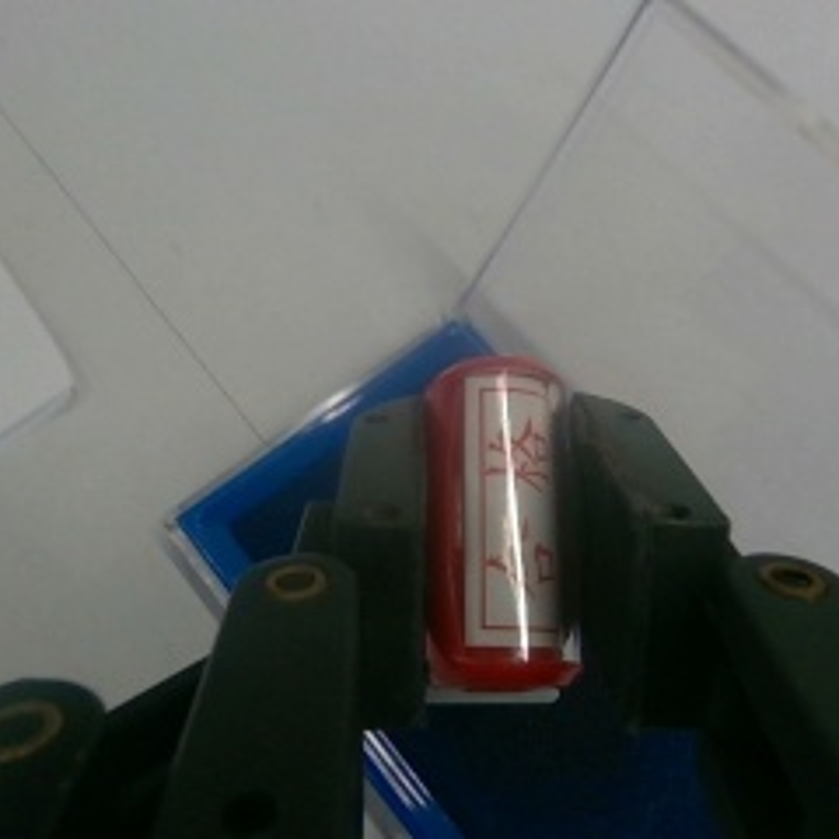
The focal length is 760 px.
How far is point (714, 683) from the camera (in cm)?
7.4
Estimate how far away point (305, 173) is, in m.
0.221
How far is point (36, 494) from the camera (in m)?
0.179
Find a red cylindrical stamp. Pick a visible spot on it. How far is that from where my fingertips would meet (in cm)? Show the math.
Where the fingertips would meet: at (488, 462), depth ≈ 11.2 cm
Red cylindrical stamp: at (494, 400), depth ≈ 9.4 cm
Forward = object depth - fingertip depth = 9.4 - 11.2 = -1.8 cm
Right of the fingertips ≈ -0.1 cm
Down from the fingertips ≈ -0.9 cm
Total distance = sqrt(forward^2 + right^2 + down^2) = sqrt((-1.8)^2 + (-0.1)^2 + (-0.9)^2) = 2.0 cm
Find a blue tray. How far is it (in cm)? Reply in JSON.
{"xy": [519, 770], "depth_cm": 15.2}
